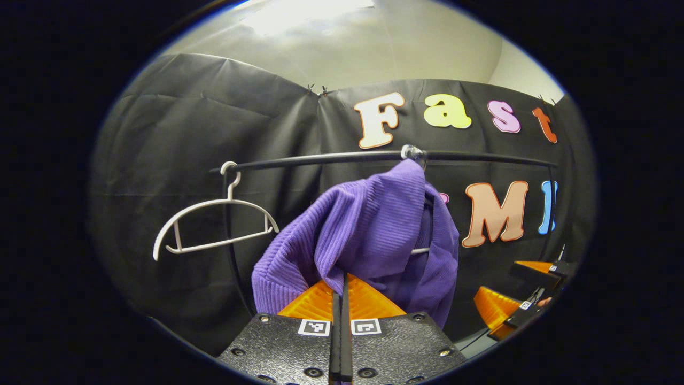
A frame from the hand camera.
**In this picture, how far from the camera is the spot at pixel x=326, y=286? Use centimeters.**
11.6 cm

**farther from camera: the rail near x=481, y=156 than the purple ribbed shirt near x=374, y=224? (yes/no)**
yes

**What depth would a depth sensor at the camera report for the spot at pixel x=319, y=117? Use centimeters.**
90.4 cm

